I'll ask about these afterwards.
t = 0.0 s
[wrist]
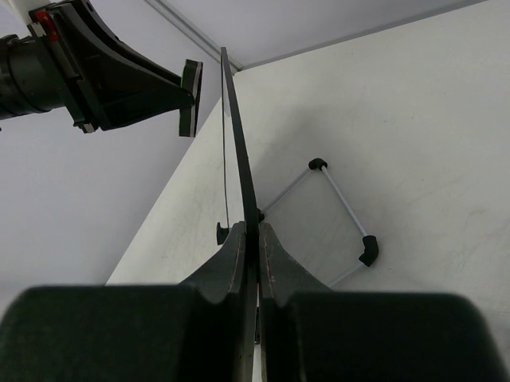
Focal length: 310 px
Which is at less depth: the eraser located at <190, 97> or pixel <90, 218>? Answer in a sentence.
Between pixel <90, 218> and the eraser located at <190, 97>, the nearer to the camera turns out to be the eraser located at <190, 97>.
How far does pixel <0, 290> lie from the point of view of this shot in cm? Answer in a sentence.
The estimated depth of pixel <0, 290> from the camera is 75.6 cm.
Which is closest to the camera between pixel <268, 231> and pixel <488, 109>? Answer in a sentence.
Comparing how far pixel <268, 231> and pixel <488, 109> are from the camera, the nearer is pixel <268, 231>.
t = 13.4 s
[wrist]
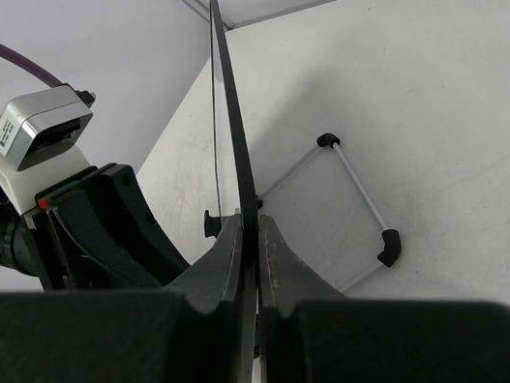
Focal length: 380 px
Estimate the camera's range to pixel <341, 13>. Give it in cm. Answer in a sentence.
The z-distance from the camera to pixel <341, 13> is 46.8 cm.
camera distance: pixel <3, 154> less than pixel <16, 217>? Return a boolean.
true
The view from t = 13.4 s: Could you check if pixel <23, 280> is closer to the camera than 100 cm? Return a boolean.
true
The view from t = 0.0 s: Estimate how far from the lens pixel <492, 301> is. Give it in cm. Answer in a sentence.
The range from the camera to pixel <492, 301> is 18.6 cm.
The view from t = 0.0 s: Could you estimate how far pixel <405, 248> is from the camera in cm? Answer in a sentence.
The camera sees pixel <405, 248> at a depth of 24.2 cm.
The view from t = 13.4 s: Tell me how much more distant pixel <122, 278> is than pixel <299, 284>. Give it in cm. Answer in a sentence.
From the camera, pixel <122, 278> is more distant than pixel <299, 284> by 14.8 cm.
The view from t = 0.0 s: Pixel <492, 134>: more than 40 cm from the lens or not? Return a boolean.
false
